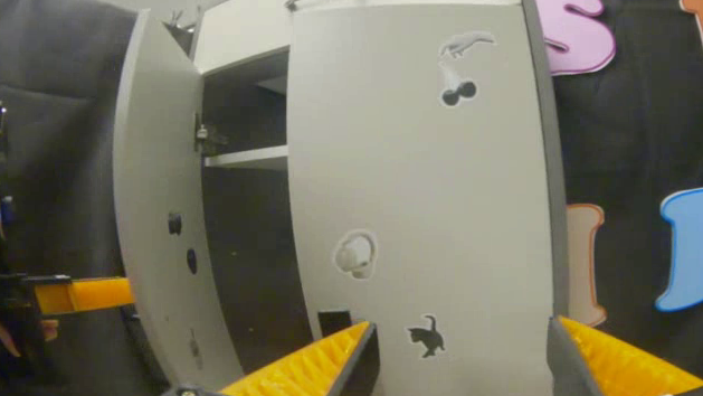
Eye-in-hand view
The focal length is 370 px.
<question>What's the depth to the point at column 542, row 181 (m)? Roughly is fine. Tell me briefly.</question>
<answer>In camera coordinates, the point at column 542, row 181 has a depth of 0.33 m.</answer>
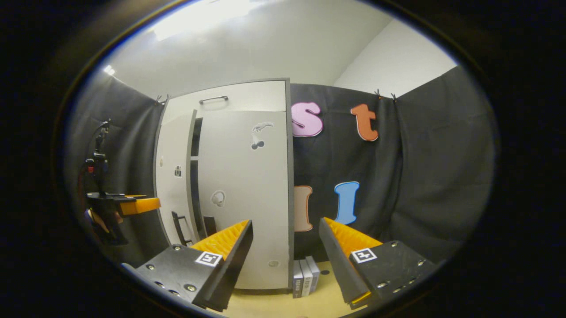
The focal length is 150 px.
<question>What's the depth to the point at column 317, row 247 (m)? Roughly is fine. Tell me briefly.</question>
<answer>In camera coordinates, the point at column 317, row 247 has a depth of 0.69 m.</answer>
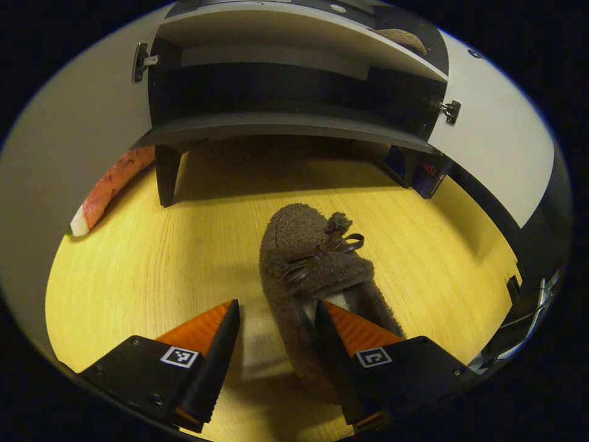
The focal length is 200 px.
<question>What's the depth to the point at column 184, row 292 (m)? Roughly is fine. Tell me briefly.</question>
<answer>In camera coordinates, the point at column 184, row 292 has a depth of 0.16 m.</answer>
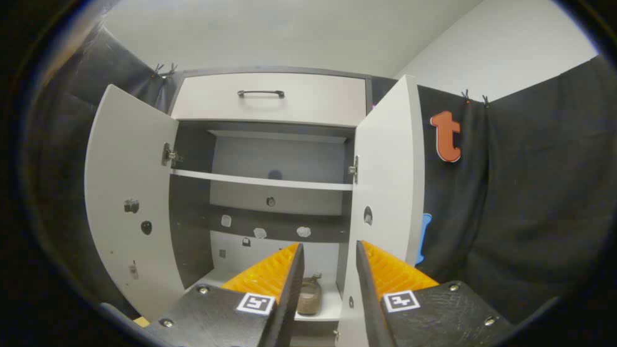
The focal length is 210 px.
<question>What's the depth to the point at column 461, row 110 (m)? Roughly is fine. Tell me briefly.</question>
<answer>In camera coordinates, the point at column 461, row 110 has a depth of 0.80 m.</answer>
